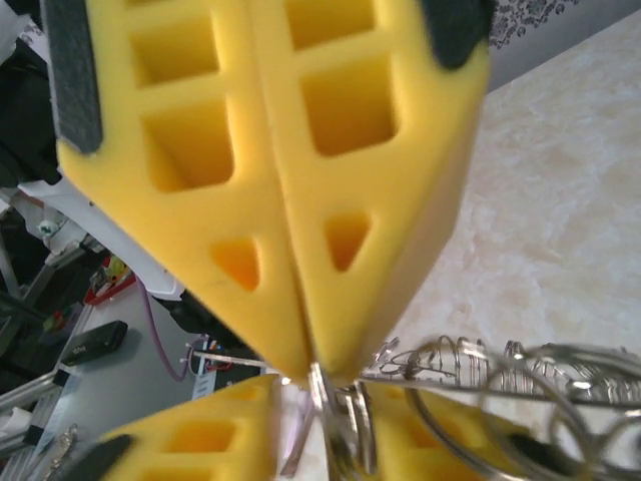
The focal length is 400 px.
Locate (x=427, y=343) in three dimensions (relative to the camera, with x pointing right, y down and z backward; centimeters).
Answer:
(11.1, 10.3, -41.1)

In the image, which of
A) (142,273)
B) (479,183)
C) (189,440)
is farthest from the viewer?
(479,183)

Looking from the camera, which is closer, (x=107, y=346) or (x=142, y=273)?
(x=142, y=273)

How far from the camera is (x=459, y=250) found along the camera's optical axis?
0.47 meters

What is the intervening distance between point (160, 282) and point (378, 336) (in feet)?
1.45

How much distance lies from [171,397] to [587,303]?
0.55 metres

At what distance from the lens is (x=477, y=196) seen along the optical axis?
51.0cm

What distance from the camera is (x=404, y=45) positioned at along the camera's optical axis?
0.143 ft

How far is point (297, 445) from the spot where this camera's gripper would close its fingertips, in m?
0.36

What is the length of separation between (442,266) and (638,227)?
191mm

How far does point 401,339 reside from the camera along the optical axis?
1.432 feet

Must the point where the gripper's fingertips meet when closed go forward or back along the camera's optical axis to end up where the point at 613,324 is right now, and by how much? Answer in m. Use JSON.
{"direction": "forward", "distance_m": 0.240}

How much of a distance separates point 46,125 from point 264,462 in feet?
1.17

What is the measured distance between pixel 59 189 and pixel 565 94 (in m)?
0.62

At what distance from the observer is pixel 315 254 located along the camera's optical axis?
4.2cm

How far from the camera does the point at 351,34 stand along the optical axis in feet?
0.16

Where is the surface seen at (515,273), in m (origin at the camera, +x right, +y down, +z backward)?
(0.205, 0.030, -0.412)

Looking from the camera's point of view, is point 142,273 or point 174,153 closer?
point 174,153

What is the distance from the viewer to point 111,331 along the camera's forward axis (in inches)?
29.43

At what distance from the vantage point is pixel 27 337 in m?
2.62

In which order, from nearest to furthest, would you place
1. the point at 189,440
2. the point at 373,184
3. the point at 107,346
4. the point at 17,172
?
the point at 373,184 → the point at 189,440 → the point at 17,172 → the point at 107,346

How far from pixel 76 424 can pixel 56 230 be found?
2.727 feet

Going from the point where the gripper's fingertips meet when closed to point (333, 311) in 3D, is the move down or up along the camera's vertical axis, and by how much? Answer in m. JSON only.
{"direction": "up", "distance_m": 0.028}

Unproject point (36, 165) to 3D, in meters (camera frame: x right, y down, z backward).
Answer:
(-0.232, -0.064, -0.318)

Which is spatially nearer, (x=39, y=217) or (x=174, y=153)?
(x=174, y=153)

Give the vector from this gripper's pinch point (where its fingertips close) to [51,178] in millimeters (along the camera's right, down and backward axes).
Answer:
(-228, -91, -237)

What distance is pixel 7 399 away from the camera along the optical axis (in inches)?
32.03
